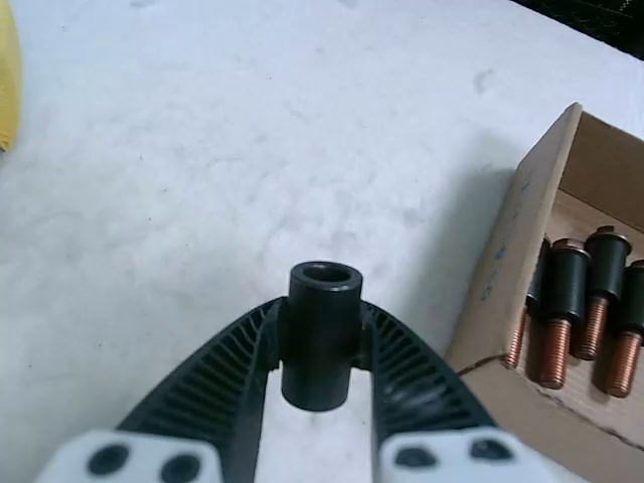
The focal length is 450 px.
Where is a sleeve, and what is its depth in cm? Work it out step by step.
Pixel: (322, 352)
Opposite edges: (311, 411), (331, 261)
Apparent span = sqrt((331 - 311)^2 + (411 - 261)^2) = 151 px
True span: about 4.2 cm
Depth = focal length * true span / apparent span = 450 * 4.2 / 151 = 12.5 cm
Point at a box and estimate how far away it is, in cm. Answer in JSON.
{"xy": [523, 264], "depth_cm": 17.4}
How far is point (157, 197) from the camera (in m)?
0.208
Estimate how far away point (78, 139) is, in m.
0.216
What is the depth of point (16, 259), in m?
0.180
